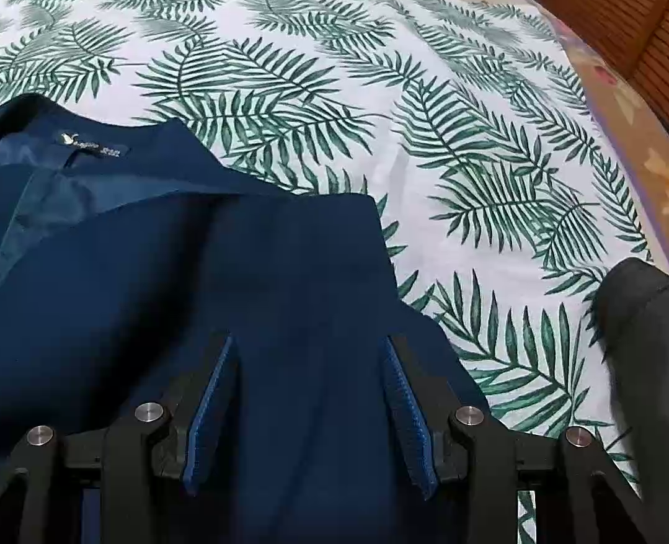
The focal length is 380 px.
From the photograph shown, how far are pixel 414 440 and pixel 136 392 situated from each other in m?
0.086

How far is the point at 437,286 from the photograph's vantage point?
0.194m

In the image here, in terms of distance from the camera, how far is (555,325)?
189 millimetres

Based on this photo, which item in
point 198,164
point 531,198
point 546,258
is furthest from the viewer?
point 531,198

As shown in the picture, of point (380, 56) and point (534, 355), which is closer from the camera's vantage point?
point (534, 355)

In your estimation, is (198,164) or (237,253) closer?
(237,253)

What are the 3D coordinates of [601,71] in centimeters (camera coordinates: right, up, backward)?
(40.9, 28.6, -40.9)

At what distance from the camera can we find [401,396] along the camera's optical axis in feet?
0.308

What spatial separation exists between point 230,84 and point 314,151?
0.316ft

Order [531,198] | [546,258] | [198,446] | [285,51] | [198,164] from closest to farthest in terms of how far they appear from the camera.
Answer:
[198,446], [198,164], [546,258], [531,198], [285,51]

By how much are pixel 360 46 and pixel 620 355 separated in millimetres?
340

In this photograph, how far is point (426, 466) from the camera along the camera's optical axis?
0.068 m

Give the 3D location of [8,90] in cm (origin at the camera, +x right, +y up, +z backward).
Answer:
(-27.4, 14.8, -20.5)

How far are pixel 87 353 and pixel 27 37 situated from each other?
404 mm

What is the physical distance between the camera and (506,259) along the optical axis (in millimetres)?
215

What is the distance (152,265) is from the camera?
115 millimetres

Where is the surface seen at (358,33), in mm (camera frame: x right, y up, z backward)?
(29, 249, -347)

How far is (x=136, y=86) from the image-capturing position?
0.232 meters

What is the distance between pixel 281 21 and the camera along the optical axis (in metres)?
0.336

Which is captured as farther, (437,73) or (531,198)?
(437,73)

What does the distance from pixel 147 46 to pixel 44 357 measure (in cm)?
30.0

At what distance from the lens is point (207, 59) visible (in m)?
0.268
